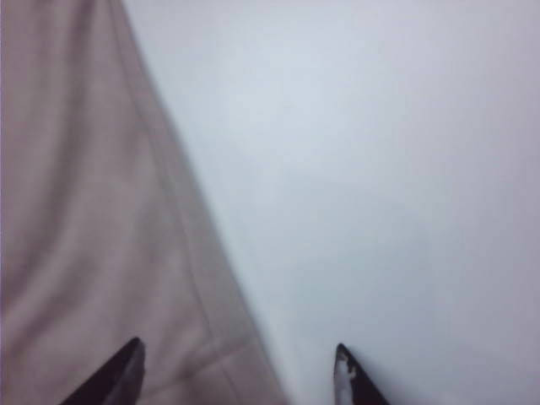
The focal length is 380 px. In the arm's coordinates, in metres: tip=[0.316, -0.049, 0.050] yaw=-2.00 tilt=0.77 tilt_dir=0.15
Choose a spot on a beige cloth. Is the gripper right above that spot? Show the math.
Beige cloth: pixel (113, 257)
Where the gripper would land: (281, 330)
Error right in the image ~ -0.071 m
Error up in the image ~ 0.018 m
Image right, in the arm's axes = (cos(yaw), sin(yaw)) = (cos(-2.00), sin(-2.00)) = (-0.416, -0.909)
Image up, in the arm's axes = (-sin(yaw), cos(yaw)) = (0.909, -0.416)
Move = error right * image right + error up * image up = -0.071 * (-0.416, -0.909) + 0.018 * (0.909, -0.416) = (0.046, 0.057) m
Goal = tip + move = (0.316, -0.049) + (0.046, 0.057) = (0.362, 0.008) m
Distance to move = sqrt(0.046**2 + 0.057**2) = 0.073 m
Lined up (within 0.02 m)? 0.073 >= 0.02, so no
